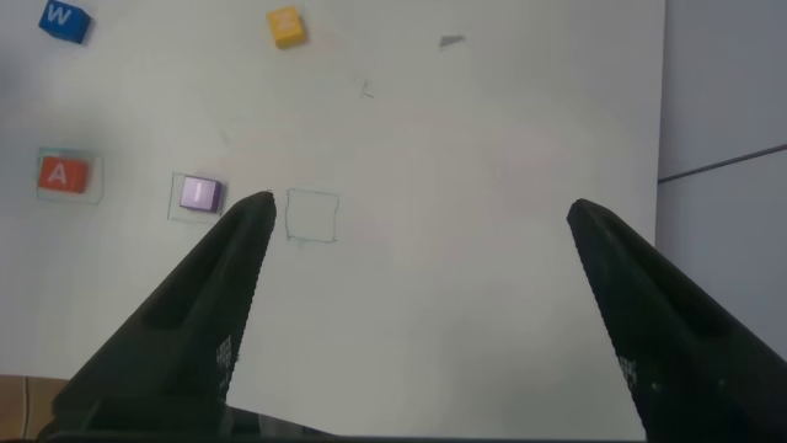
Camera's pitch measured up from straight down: 8°
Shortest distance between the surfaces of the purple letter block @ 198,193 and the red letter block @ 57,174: 9 centimetres
